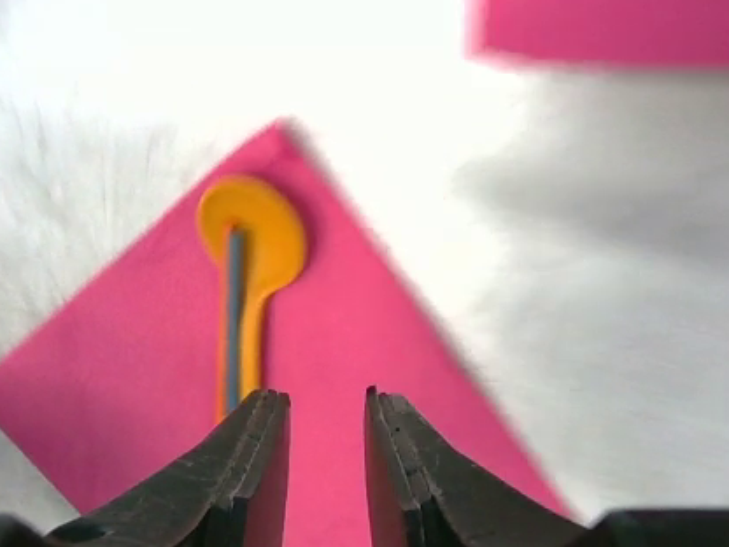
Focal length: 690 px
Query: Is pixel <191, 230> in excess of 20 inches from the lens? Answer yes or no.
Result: no
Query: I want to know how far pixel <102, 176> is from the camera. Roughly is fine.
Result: roughly 10 inches
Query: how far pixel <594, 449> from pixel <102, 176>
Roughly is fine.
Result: roughly 8 inches
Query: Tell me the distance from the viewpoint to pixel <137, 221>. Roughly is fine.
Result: roughly 11 inches
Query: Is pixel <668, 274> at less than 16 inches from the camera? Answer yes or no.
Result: yes
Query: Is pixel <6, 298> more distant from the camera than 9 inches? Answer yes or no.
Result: yes
